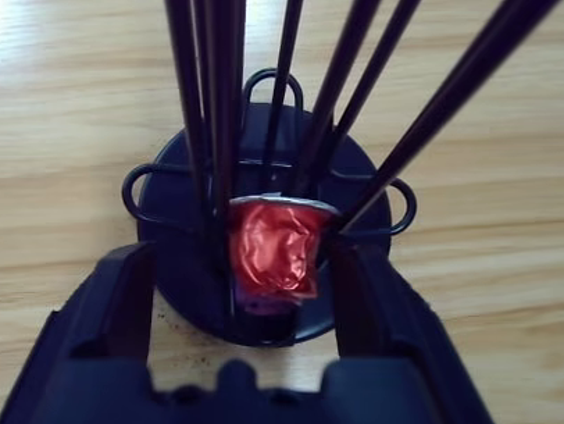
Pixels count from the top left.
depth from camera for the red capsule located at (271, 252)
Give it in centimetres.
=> 11.0 centimetres
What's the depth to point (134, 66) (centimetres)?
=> 20.8 centimetres
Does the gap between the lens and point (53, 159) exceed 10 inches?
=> nope
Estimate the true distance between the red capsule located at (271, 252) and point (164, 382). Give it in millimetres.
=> 89 millimetres
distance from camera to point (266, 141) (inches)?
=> 7.2 inches
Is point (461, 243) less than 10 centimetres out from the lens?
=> nope
